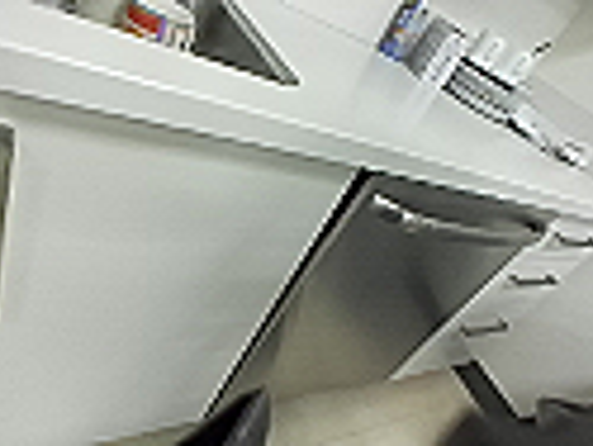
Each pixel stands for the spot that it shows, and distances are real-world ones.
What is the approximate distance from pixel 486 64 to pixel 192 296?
1.08 m

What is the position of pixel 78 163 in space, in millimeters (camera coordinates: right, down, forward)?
(-225, -62, 468)

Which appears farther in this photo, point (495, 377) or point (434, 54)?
point (495, 377)

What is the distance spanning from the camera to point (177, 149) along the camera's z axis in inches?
19.85

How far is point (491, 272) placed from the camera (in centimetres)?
109.8

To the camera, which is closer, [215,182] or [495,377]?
[215,182]

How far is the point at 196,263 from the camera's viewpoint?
2.146 ft

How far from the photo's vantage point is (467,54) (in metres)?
1.25

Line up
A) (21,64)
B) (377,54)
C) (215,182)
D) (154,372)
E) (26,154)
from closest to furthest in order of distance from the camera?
(21,64) → (26,154) → (215,182) → (154,372) → (377,54)

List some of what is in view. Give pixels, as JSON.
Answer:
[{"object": "bar handle", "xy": [457, 225]}, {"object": "dishwasher", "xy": [396, 296]}]

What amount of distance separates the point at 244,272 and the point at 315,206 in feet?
0.53

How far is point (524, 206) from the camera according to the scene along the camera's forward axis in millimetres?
902

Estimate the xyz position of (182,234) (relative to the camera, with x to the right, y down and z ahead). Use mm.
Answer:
(-154, 16, 605)

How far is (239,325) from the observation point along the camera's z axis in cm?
81.1

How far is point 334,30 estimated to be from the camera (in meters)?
1.14

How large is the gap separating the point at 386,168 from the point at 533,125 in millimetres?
965

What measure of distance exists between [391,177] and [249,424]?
0.56 metres

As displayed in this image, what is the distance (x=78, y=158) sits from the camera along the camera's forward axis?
0.47m
